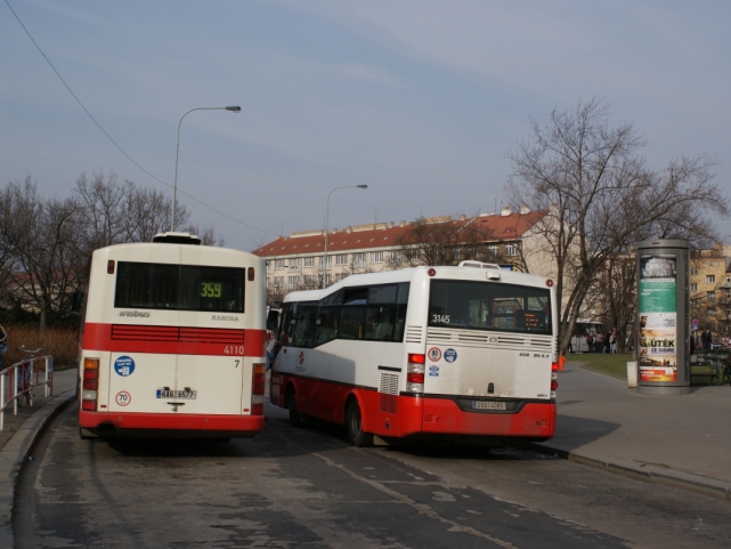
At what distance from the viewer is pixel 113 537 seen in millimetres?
7278

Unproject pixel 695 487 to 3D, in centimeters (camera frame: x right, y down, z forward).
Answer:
(395, 255, 1082)

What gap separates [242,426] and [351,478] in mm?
1851

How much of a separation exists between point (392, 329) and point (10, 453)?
547 cm

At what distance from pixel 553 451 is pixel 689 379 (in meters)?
11.5

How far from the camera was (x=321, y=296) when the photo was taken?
1715 centimetres

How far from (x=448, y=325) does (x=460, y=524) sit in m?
4.85

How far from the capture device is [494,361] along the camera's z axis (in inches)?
506

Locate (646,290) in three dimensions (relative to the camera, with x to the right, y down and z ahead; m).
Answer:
(7.43, 0.42, 23.90)

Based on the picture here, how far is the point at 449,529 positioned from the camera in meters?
7.88

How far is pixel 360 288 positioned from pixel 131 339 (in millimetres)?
4510

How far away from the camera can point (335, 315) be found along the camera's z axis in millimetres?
16059

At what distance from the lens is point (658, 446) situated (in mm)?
14176

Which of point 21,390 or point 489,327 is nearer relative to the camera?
point 489,327

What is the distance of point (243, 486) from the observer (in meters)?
9.98

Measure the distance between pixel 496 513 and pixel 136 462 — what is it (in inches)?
204

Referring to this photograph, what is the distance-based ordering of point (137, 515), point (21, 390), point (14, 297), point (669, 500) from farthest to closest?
point (14, 297) → point (21, 390) → point (669, 500) → point (137, 515)

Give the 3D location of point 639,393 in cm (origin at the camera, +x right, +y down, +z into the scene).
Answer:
(749, 325, 2470)

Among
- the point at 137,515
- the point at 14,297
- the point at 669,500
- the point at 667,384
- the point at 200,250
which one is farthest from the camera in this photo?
the point at 14,297

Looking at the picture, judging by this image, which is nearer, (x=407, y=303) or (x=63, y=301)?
(x=407, y=303)

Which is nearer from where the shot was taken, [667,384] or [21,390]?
[21,390]

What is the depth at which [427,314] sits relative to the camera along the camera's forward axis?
1264 cm

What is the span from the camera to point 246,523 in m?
7.93
